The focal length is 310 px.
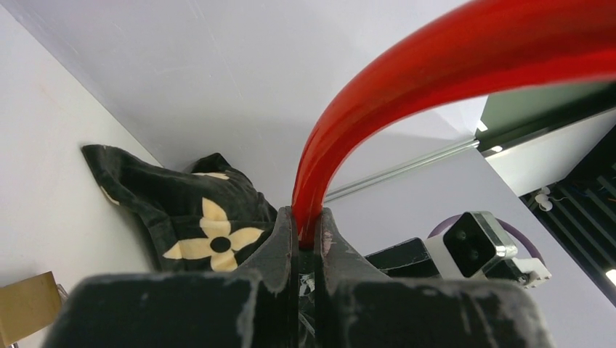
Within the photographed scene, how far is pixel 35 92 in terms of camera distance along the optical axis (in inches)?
16.59

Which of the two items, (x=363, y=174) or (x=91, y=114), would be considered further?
(x=363, y=174)

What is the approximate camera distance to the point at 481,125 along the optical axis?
144.9cm

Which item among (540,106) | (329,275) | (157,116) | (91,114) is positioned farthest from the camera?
(540,106)

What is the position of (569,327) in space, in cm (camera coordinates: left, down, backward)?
(-64.5, 38.3, -78.1)

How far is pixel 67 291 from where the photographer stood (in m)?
0.35

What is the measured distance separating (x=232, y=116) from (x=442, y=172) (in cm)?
74.8

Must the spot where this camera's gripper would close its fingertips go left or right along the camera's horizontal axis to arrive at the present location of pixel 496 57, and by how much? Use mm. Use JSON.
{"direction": "right", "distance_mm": 36}

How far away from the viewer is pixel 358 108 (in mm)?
79

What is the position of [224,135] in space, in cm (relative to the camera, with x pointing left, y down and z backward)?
(21.6, -9.6, -77.1)

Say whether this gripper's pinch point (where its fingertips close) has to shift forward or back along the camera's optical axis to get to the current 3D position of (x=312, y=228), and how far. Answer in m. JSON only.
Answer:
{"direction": "back", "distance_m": 0.029}

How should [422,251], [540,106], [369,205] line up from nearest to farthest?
[422,251] → [369,205] → [540,106]

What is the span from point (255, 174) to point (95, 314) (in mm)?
901

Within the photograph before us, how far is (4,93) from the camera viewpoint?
37.4 centimetres

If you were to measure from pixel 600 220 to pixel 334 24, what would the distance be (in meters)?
2.35

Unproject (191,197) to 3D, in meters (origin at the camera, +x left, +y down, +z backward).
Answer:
(0.211, 0.039, -0.544)

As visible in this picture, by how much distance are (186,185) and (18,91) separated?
9.88 inches

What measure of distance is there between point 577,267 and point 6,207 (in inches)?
46.73

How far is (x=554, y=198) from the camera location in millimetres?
2303

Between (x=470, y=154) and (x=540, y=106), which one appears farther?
(x=540, y=106)

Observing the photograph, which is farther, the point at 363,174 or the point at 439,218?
the point at 363,174

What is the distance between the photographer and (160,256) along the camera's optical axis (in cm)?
51.2

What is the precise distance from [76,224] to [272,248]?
0.43 m

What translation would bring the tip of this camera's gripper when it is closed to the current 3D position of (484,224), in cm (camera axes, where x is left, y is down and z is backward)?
(-13.7, 2.0, -9.6)

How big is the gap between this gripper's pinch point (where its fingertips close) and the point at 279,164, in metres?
0.78

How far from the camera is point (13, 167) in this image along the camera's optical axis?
0.35 m

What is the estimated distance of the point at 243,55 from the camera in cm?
62.3
